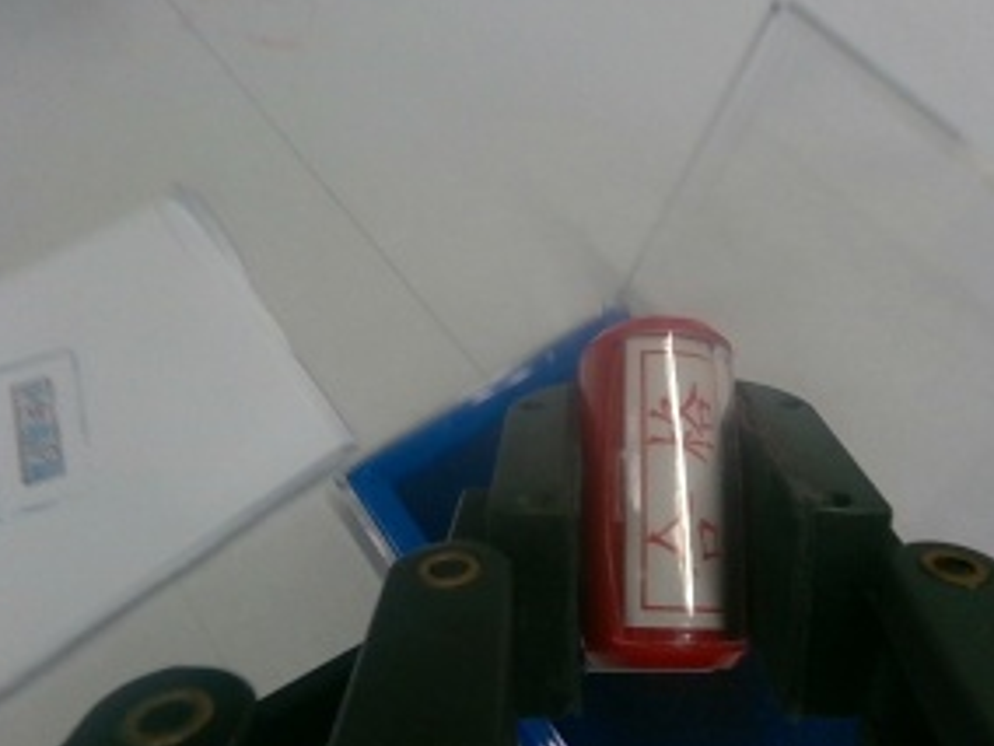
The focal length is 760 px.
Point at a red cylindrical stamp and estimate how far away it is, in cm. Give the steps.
Location: (663, 569)
Endpoints: (656, 320), (665, 667)
Size in the image = √((665 - 656)² + (667 - 320)²) = 347 px
Actual size ≈ 4.3 cm
Distance = focal length × actual size / size in the image = 760 × 4.3 / 347 = 9.4 cm
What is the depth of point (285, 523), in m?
0.188
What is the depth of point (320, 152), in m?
0.244
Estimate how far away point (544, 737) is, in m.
0.156
